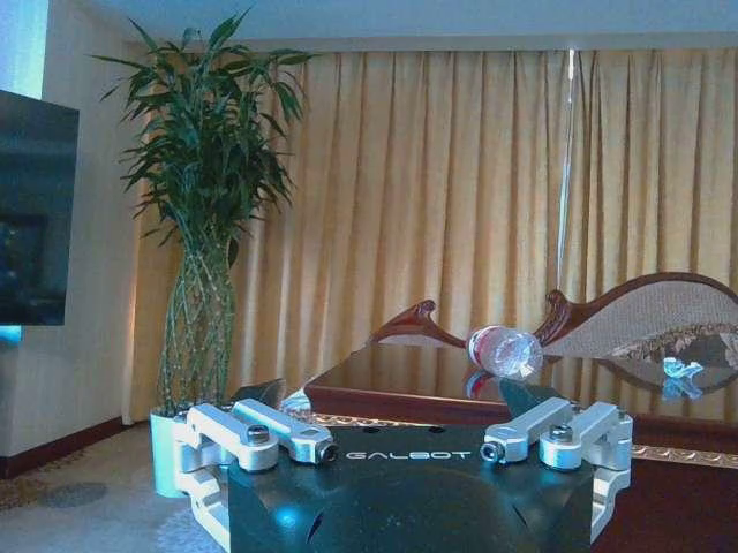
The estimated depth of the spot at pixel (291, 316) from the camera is 2632 mm.
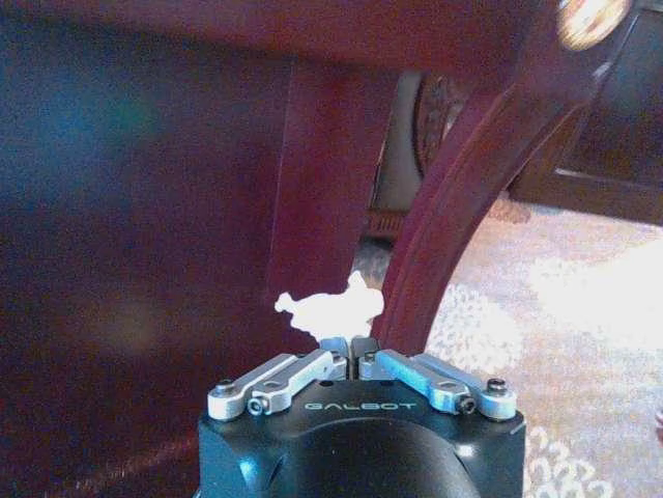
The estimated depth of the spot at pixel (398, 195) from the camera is 1155 mm.
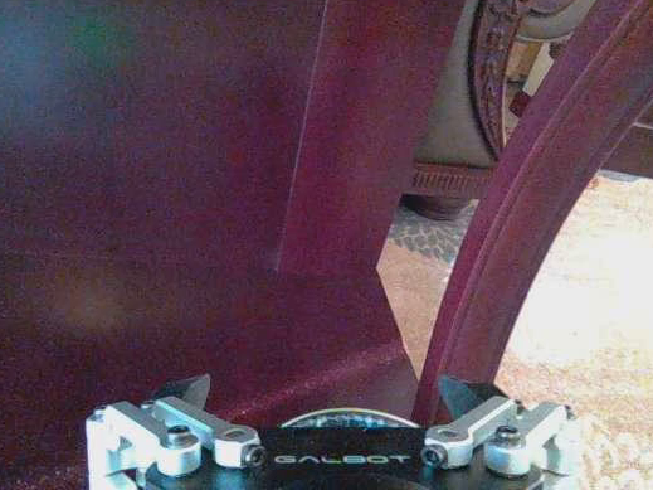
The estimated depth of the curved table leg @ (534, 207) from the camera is 419 mm.
